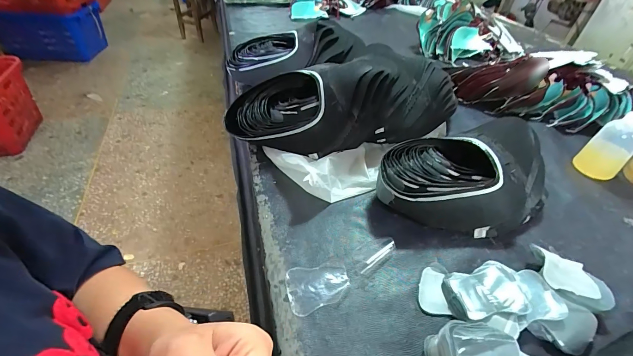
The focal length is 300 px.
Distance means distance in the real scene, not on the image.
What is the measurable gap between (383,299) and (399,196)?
13.3cm

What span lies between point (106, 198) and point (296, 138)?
1.362 meters

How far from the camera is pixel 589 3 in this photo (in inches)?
80.65

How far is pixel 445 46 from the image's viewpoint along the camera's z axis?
0.894 meters

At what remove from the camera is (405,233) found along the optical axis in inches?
16.56

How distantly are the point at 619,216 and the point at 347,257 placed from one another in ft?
1.451

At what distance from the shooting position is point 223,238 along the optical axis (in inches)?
50.75

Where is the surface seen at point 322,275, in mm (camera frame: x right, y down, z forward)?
(8, 120, 372)

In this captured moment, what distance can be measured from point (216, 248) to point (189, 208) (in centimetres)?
28.3

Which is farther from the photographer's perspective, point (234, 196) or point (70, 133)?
point (70, 133)

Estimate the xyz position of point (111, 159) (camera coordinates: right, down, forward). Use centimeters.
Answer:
(-109.8, -10.0, 162.7)

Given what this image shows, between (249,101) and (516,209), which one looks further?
(249,101)

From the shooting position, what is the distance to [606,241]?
438mm

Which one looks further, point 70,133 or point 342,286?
point 70,133

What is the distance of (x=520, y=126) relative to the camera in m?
0.458

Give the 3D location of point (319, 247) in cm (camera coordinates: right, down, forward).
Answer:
(0.3, 9.2, 40.3)

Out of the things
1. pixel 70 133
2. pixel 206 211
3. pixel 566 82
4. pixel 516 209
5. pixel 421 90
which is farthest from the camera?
pixel 70 133

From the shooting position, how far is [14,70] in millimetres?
1554

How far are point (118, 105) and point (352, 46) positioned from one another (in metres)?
1.936

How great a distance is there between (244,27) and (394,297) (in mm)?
975

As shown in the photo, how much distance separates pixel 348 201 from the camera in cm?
46.2

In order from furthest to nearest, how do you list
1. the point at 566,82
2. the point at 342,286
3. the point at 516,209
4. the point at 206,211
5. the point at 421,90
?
the point at 206,211
the point at 566,82
the point at 421,90
the point at 516,209
the point at 342,286

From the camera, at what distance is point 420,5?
1293 millimetres
